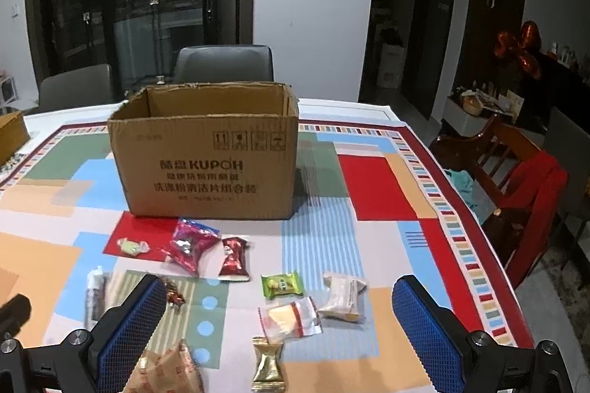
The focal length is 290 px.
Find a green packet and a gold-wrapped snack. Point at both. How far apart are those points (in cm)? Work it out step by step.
Green packet: at (284, 284), depth ≈ 29.6 cm
Gold-wrapped snack: at (268, 379), depth ≈ 21.7 cm
Offset across the image ≈ 7.0 cm
Depth offset = 29.6 - 21.7 = 7.9 cm
Total distance = √(offset across the image² + depth offset²) = √(7.0² + 7.9²) = 10.6 cm
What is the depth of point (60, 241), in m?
0.329
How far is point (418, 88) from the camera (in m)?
2.850
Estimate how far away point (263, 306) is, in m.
0.287
